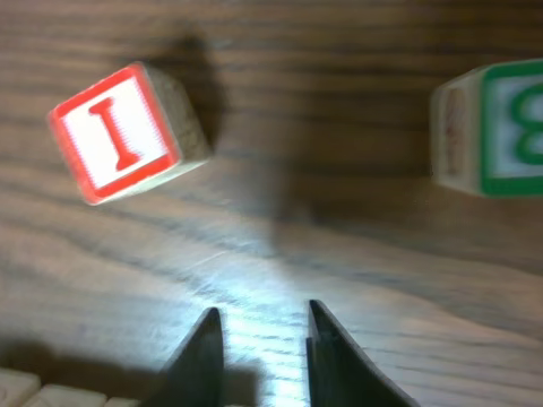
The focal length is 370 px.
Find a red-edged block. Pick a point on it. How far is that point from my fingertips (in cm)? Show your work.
Where the fingertips would meet: pixel (253, 336), depth ≈ 9.5 cm
Red-edged block: pixel (111, 124), depth ≈ 10.0 cm
Ahead = object depth - fingertip depth = 10.0 - 9.5 = 0.5 cm
Right of the fingertips ≈ -3.9 cm
Down from the fingertips ≈ -5.6 cm
Straight-line distance = √(ahead² + right² + down²) = √(0.5² + (-3.9)² + (-5.6)²) = 6.8 cm
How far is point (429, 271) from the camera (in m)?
0.120
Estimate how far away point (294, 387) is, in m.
0.134
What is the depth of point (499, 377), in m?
0.121
